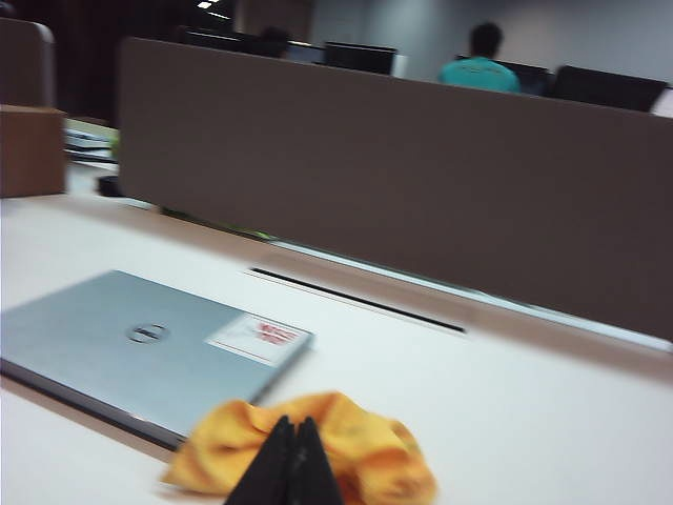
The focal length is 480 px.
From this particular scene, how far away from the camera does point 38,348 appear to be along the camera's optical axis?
1.629ft

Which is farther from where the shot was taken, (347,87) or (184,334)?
(347,87)

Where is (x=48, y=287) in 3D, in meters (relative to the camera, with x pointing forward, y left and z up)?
(0.658, 0.402, -0.050)

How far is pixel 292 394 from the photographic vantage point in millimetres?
518

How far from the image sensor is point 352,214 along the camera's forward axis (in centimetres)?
85.4

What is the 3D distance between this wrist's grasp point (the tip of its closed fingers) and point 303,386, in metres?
0.453

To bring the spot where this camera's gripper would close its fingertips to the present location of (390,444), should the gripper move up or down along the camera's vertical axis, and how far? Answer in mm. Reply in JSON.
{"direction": "down", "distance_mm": 116}

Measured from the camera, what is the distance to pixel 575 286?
2.476 feet

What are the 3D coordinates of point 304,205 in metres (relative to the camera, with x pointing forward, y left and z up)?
(0.885, 0.071, 0.084)

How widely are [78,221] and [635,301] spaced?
976mm

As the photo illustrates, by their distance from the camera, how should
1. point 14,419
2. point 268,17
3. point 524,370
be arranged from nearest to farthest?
1. point 14,419
2. point 524,370
3. point 268,17

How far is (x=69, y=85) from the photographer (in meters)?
1.238

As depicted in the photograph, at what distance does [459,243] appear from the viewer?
800 mm

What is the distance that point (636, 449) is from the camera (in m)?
0.514

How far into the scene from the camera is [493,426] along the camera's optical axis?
0.516 meters

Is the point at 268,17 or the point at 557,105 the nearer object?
the point at 557,105

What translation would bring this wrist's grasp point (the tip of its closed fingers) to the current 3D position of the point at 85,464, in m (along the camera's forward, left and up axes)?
(0.297, 0.201, -0.138)

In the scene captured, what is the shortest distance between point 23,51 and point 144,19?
314 mm

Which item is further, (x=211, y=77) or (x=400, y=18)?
(x=400, y=18)

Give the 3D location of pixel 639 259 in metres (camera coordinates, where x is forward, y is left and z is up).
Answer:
(0.707, -0.437, -0.012)

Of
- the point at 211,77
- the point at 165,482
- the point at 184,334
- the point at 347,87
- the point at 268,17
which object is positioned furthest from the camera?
the point at 268,17

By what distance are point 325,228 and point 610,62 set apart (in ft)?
13.222

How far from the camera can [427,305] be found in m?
0.784

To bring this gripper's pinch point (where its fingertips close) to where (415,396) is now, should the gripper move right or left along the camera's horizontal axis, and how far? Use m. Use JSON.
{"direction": "right", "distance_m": 0.093}

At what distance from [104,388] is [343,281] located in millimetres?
441

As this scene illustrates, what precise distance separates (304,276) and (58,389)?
1.415ft

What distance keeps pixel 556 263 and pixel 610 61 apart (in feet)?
13.033
